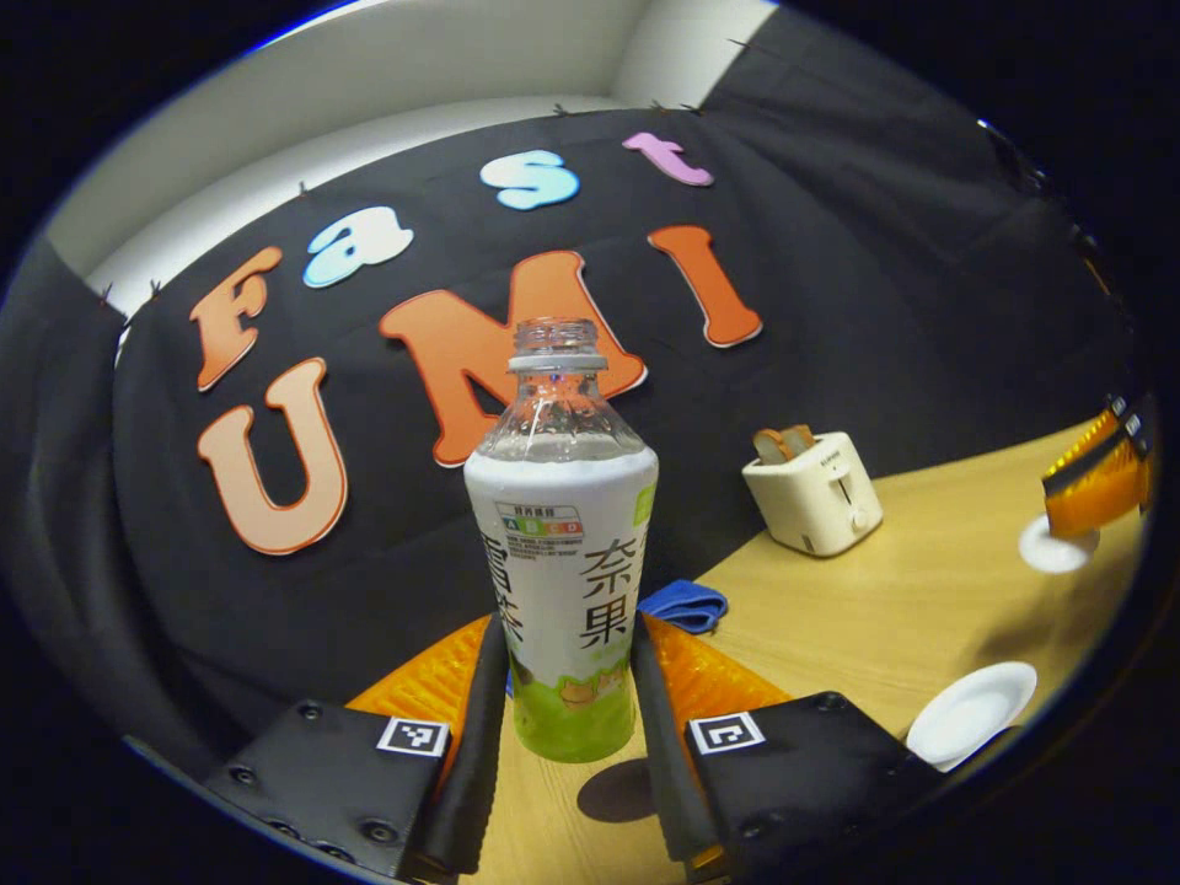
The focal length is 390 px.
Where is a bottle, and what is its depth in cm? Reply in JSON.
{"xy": [559, 468], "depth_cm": 8.9}
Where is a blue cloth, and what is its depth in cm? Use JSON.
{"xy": [686, 604], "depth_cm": 45.5}
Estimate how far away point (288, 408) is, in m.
0.504
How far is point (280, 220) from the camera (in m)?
0.588
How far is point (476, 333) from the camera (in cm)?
56.7
